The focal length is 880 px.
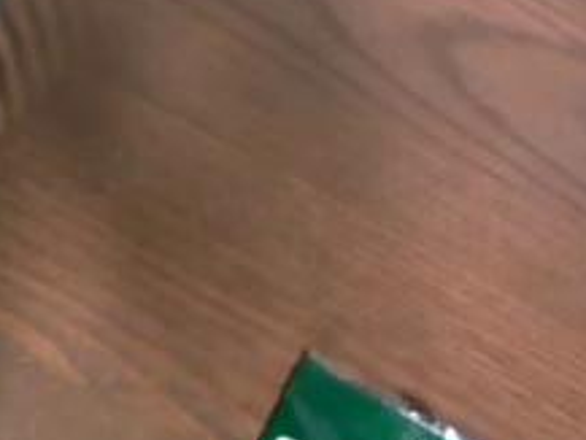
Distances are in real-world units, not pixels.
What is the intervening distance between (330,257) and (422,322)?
56 mm

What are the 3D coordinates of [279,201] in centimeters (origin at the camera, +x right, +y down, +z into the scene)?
(-0.8, -0.9, 45.1)

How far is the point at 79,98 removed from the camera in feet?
1.42

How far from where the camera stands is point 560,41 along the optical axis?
1.754 ft

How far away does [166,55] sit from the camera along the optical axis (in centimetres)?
45.5

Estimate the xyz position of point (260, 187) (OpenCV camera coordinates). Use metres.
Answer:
(-0.018, -0.016, 0.450)

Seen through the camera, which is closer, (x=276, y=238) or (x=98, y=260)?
(x=98, y=260)

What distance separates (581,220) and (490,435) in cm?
13.0

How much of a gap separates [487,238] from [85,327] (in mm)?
215

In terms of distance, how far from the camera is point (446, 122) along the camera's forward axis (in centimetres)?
49.5

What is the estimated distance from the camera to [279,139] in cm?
46.1

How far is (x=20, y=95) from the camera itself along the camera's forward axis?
424 millimetres

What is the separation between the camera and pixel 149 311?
0.41m

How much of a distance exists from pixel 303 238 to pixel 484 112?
0.422 feet

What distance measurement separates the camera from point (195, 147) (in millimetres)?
445

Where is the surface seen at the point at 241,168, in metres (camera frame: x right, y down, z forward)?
(-0.027, -0.025, 0.450)

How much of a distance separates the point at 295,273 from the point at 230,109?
9.1 centimetres

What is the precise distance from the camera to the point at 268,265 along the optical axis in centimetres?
43.8

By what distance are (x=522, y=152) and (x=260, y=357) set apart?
0.614 feet
